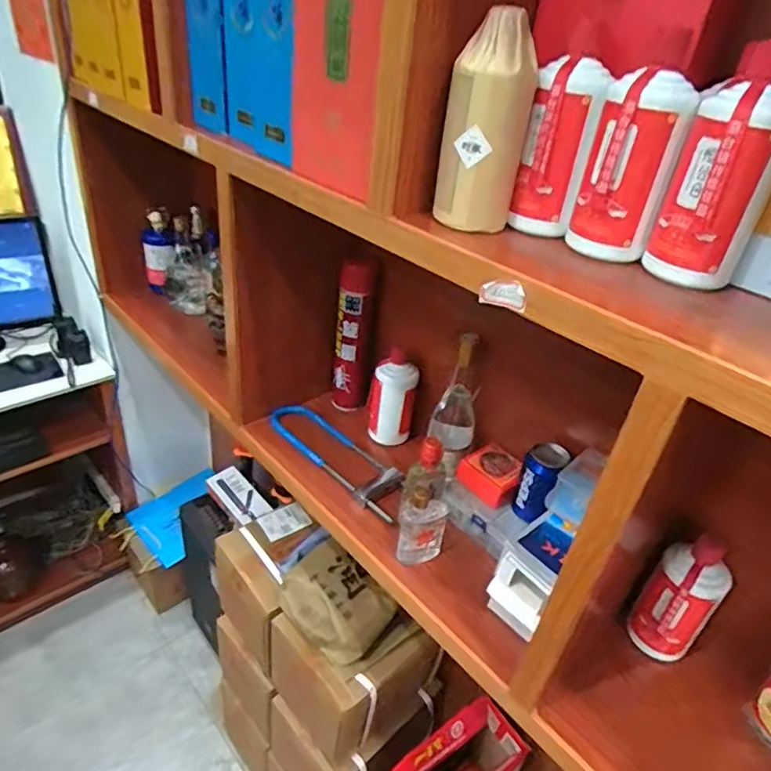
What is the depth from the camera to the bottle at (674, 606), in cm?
69.8
